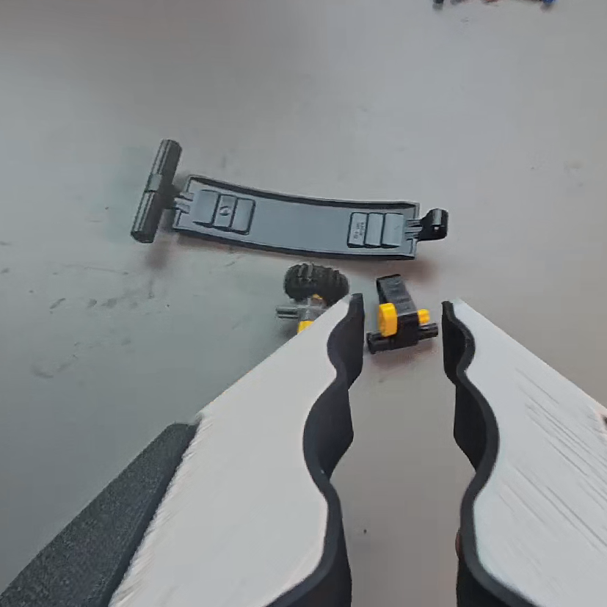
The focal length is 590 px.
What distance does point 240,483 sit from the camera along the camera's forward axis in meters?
0.08

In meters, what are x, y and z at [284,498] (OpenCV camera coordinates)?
(-0.002, 0.027, 0.080)

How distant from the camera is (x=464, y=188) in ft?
0.76

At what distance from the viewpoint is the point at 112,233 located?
0.22 metres

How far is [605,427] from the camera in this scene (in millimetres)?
85

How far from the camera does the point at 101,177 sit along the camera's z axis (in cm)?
23.4

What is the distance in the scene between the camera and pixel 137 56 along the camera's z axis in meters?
0.26

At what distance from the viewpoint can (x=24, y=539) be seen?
0.17 m

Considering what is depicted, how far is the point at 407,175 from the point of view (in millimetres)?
235

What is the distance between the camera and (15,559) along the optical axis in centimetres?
17.0
